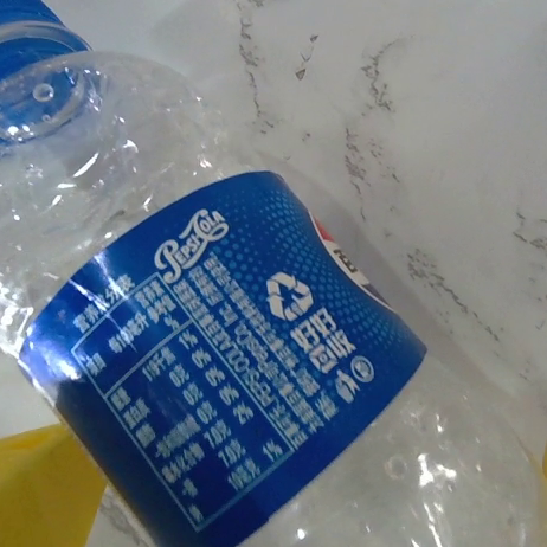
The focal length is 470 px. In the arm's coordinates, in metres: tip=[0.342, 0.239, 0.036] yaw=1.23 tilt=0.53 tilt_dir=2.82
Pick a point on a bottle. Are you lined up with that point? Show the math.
Bottle: at (246, 390)
Spot straight below the gripper: (328, 421)
Gap right in the picture ≈ -0.010 m
Gap up in the picture ≈ 0.016 m
Picture right, in the arm's axes = (cos(yaw), sin(yaw)) = (cos(1.23), sin(1.23)) = (0.334, 0.942)
Picture up, in the arm's axes = (-sin(yaw), cos(yaw)) = (-0.942, 0.334)
Move = gap right · picture right + gap up · picture up = -0.010 · (0.334, 0.942) + 0.016 · (-0.942, 0.334) = (-0.018, -0.004) m
Target = tip + move = (0.342, 0.239) + (-0.018, -0.004) = (0.324, 0.235) m
Length of the move = √((-0.018)² + (-0.004)²) = 0.018 m
Lined up (within 0.02 m)? 0.018 < 0.02, so yes
